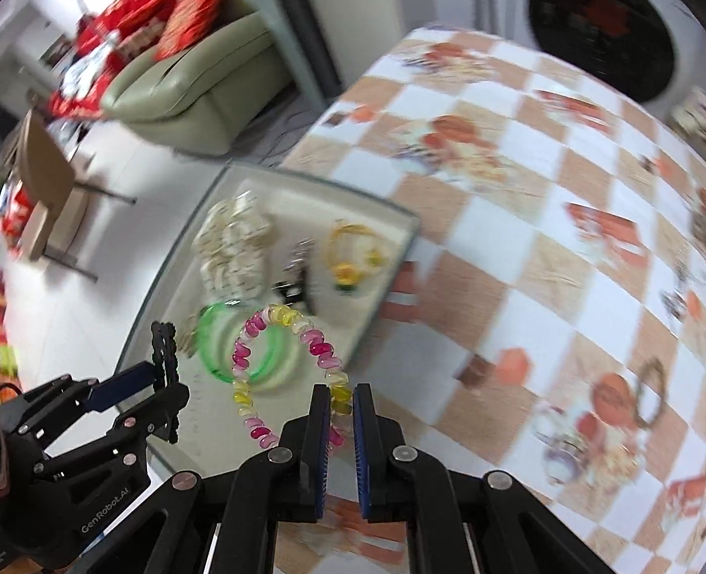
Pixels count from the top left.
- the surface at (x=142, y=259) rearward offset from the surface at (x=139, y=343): 0.848 metres
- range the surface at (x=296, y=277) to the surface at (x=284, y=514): 0.206 metres
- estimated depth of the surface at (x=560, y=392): 0.196 metres
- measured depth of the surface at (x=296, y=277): 0.253 metres
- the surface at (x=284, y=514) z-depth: 0.059 metres
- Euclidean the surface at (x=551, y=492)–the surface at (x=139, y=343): 0.416 metres
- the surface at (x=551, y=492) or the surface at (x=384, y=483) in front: the surface at (x=384, y=483)
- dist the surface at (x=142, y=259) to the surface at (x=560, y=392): 1.426 metres
